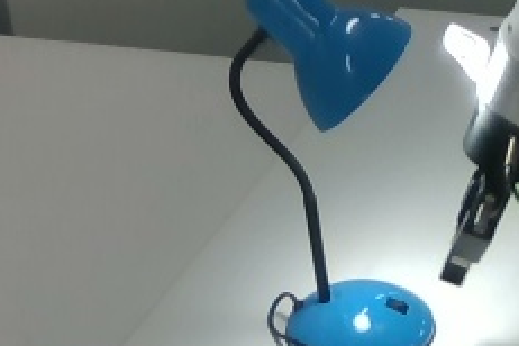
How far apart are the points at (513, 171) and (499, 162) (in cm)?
1.4
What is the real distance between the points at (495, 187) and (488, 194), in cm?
1.0
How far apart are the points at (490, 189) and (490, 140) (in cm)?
4.3
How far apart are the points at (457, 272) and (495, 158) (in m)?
0.131
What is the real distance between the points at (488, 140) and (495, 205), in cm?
5.5
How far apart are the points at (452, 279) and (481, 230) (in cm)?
9.8
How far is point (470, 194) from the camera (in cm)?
114.6
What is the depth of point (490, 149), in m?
1.100
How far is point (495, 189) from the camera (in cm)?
111.8
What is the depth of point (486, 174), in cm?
111.2
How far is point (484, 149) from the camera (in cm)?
110.3
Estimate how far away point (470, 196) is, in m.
1.148
